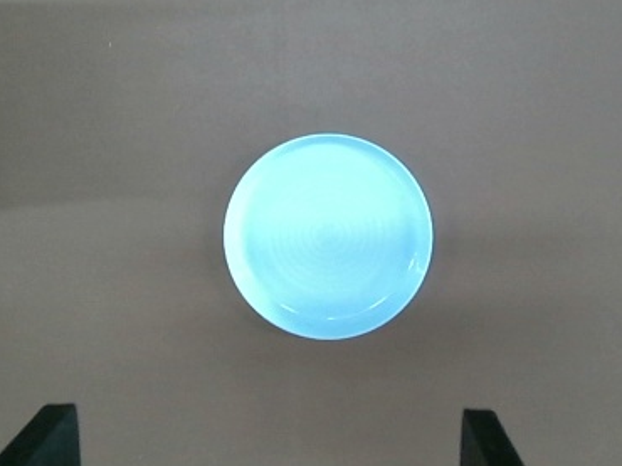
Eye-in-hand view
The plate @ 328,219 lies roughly 43 cm from the fingertips.
